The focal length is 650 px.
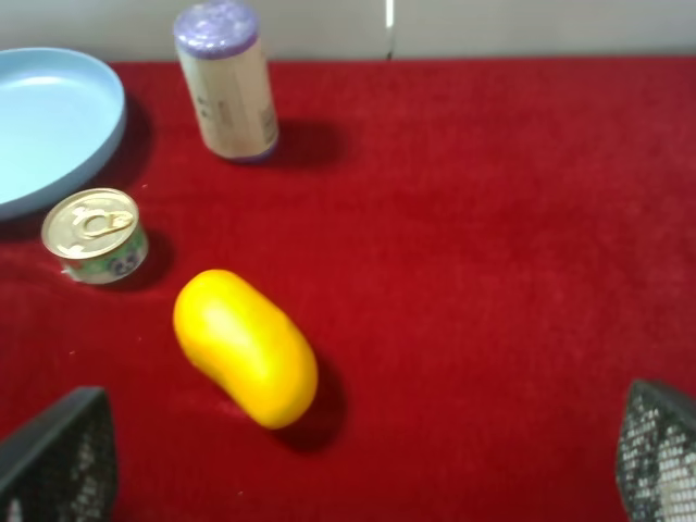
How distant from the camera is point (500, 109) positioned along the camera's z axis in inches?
22.98

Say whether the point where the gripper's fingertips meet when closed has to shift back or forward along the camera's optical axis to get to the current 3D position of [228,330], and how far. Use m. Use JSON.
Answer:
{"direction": "forward", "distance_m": 0.266}

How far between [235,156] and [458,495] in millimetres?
320

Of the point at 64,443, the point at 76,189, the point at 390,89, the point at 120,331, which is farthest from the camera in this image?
the point at 390,89

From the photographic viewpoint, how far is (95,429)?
0.377 ft

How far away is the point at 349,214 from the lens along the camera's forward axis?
20.12 inches

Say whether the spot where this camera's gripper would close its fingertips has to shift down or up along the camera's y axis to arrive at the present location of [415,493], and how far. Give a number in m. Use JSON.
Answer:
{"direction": "down", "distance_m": 0.099}

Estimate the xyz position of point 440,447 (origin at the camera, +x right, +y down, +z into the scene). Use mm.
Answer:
(56, 108, 391)

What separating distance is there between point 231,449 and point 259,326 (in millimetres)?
77

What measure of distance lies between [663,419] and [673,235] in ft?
1.373

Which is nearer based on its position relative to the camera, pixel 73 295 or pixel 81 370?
pixel 81 370

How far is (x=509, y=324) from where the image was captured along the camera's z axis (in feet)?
1.452

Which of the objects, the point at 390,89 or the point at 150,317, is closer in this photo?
the point at 150,317

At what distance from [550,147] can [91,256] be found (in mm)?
370

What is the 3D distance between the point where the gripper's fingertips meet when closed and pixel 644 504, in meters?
0.051

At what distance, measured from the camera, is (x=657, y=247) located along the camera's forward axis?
1.571ft

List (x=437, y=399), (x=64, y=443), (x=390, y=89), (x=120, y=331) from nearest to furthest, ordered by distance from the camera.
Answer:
(x=64, y=443) → (x=437, y=399) → (x=120, y=331) → (x=390, y=89)

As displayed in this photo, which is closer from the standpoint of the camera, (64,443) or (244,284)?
(64,443)

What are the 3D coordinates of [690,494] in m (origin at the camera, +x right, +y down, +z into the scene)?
(0.056, 0.037, 0.107)

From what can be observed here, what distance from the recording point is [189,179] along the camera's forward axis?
0.543 metres

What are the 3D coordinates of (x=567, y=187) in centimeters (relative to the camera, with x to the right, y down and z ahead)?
(17.4, -6.1, 52.0)

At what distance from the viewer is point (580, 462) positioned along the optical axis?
1.253ft

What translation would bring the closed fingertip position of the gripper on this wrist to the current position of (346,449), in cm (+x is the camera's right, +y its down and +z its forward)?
(-0.5, 7.9, 27.3)

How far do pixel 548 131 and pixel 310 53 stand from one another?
251 mm

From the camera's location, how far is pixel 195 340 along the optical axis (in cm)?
39.3

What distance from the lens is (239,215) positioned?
1.690ft

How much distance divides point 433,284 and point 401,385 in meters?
0.084
